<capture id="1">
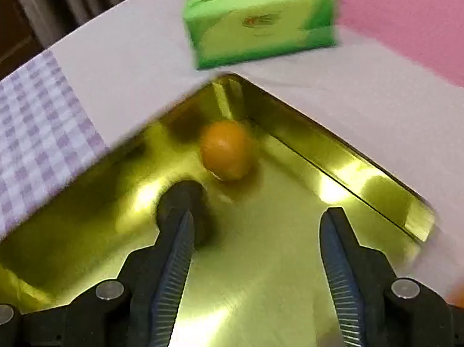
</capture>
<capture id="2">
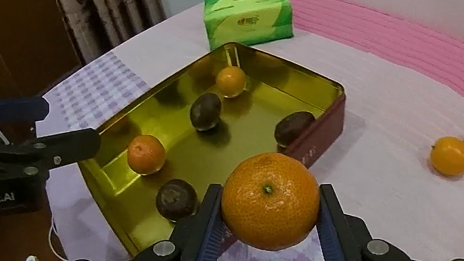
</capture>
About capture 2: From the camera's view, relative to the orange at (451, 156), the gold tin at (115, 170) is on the left.
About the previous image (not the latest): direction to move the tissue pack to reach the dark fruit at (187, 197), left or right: left
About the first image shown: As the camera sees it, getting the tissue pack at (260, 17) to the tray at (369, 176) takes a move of 0.059 m to the right, 0.119 m down and 0.108 m back.
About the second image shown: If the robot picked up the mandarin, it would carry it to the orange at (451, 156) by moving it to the right in the frame.
